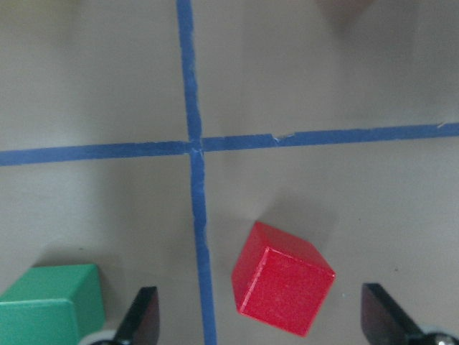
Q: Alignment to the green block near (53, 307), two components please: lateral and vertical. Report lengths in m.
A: 0.118 metres to the left, then 0.026 metres down
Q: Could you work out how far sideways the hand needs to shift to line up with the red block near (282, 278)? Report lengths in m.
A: 0.020 metres to the right
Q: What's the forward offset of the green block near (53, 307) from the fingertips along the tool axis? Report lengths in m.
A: 0.033 metres
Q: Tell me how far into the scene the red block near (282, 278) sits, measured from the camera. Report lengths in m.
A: 0.209 metres
